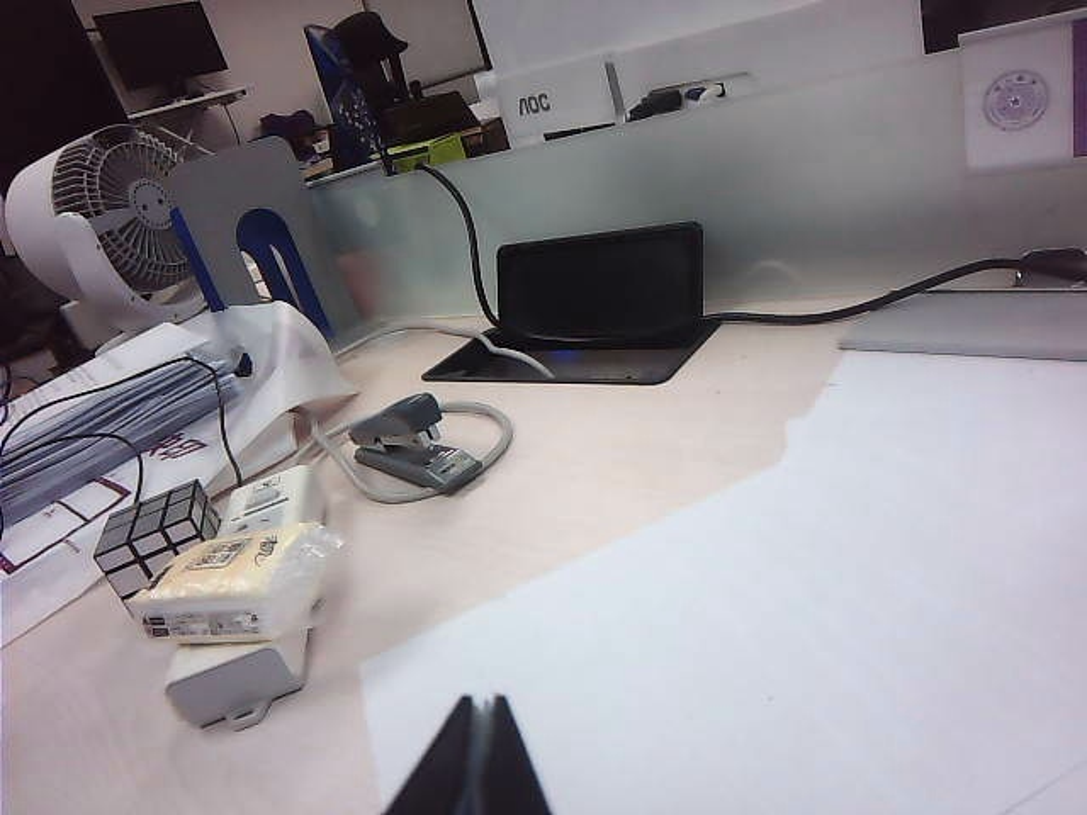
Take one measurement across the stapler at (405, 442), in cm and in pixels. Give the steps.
Physical span ≈ 6.9 cm
Edges: (382, 410), (439, 491)
Apparent span = √((439 − 382)² + (491 − 410)²) = 99 px
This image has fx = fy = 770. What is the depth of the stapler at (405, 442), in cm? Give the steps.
Distance = focal length × physical span / apparent span = 770 × 6.9 / 99 = 53.7 cm
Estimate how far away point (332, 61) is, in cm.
97.4
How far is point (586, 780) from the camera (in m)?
0.286
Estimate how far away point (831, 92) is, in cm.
54.4
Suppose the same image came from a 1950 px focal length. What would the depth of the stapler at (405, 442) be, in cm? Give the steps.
Distance = focal length × physical span / apparent span = 1950 × 6.9 / 99 = 135.9 cm
